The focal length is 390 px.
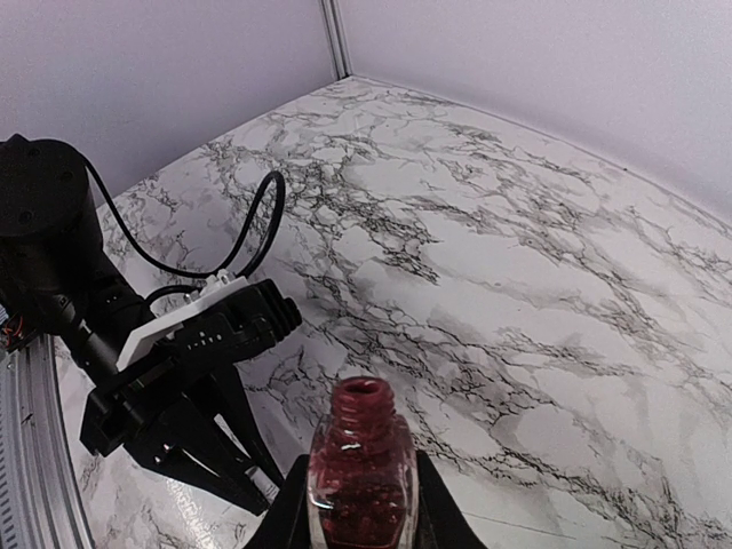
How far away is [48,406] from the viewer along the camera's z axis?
0.32 meters

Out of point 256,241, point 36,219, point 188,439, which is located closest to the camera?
point 36,219

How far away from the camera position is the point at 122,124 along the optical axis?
61.1 cm

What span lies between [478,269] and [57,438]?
17.89 inches

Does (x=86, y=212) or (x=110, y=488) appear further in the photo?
(x=110, y=488)

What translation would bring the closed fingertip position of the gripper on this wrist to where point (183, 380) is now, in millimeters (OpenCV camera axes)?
(-89, 4, 90)

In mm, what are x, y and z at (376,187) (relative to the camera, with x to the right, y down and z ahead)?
(25, -103, 479)

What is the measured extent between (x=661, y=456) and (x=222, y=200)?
0.57 m

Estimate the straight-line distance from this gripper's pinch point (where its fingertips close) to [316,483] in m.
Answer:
0.03

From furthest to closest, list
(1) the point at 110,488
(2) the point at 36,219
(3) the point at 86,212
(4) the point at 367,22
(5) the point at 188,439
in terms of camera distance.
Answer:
(4) the point at 367,22, (1) the point at 110,488, (5) the point at 188,439, (3) the point at 86,212, (2) the point at 36,219

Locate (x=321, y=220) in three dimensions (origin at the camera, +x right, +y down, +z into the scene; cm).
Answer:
(-3.9, -5.8, 45.1)

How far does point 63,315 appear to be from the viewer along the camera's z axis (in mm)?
179

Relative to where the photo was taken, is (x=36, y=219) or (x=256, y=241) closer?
(x=36, y=219)

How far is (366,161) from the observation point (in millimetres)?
526

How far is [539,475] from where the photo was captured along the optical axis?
8.76 inches

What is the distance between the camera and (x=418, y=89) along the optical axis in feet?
2.31

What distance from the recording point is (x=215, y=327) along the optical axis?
14.5 centimetres

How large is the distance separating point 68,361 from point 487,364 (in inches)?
17.41

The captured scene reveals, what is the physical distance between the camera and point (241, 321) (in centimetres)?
14.7

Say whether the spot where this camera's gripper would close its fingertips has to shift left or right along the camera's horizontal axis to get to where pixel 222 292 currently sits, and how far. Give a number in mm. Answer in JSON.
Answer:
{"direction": "left", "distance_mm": 57}

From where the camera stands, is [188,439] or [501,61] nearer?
[188,439]

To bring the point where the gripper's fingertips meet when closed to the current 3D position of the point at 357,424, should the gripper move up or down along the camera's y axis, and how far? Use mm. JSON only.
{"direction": "up", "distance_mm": 23}

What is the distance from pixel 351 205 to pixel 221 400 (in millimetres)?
309

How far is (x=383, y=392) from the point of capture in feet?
0.23

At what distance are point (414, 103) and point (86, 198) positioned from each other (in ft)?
1.99

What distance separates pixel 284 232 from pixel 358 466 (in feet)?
1.30

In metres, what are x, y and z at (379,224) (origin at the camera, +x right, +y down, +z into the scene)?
(0.025, -0.050, 0.428)
